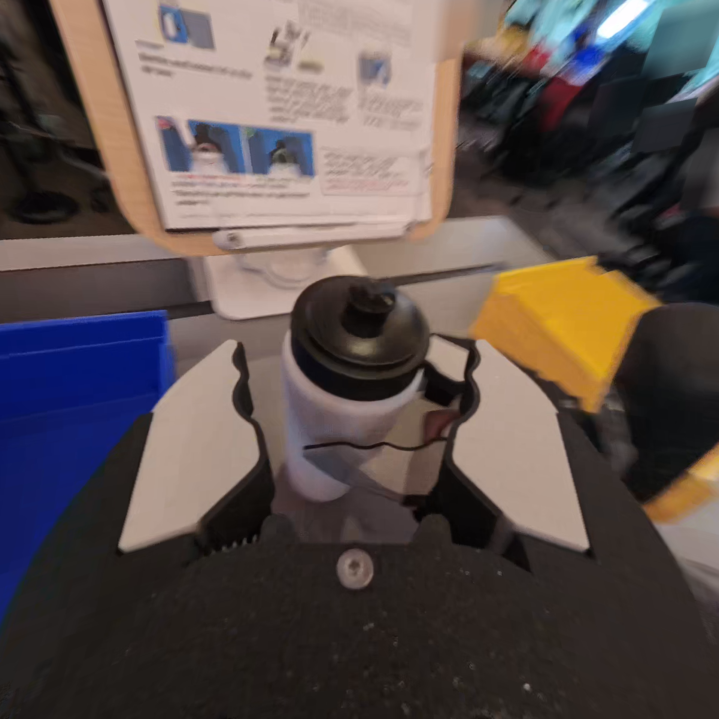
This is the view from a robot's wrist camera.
(1) Give me the range from the camera to the black lid @ <360, 334>. Give it in mm.
Solution: 124
(2) Depth estimate for the spot at <431, 134>, please. Give it in mm.
Solution: 336
(3) Which is nearer in depth, the spot at <516, 319> or the spot at <591, 240>?
Solution: spot at <516, 319>
(4) Let me know whether the spot at <259, 183> is farther from the camera than 460 mm. Answer yes or no.
Solution: no
(5) The spot at <217, 175> closer than the spot at <100, 205>? Answer yes or no.
Solution: yes
(6) Tell me the distance between the camera and the spot at <402, 364>. Give it in mm.
Solution: 125
(7) What distance separates the black lid @ <360, 334> from the spot at <100, 205> (mm)?
Solution: 1996
